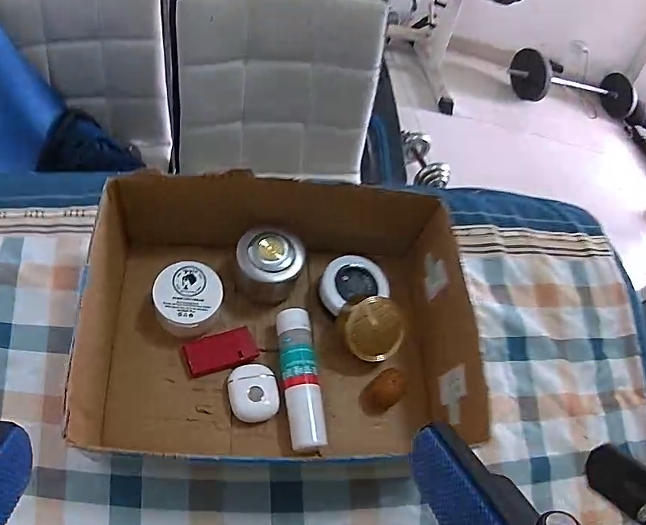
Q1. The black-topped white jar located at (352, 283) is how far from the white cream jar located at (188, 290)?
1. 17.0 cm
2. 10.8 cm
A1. 1.

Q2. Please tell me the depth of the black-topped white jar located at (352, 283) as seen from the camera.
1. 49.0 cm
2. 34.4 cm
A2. 1.

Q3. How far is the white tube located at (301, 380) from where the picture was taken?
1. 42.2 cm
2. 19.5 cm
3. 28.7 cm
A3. 1.

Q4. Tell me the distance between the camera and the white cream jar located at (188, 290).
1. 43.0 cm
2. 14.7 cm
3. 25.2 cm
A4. 1.

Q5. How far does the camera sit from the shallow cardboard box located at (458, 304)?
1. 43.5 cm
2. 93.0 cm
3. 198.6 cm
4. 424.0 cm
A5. 1.

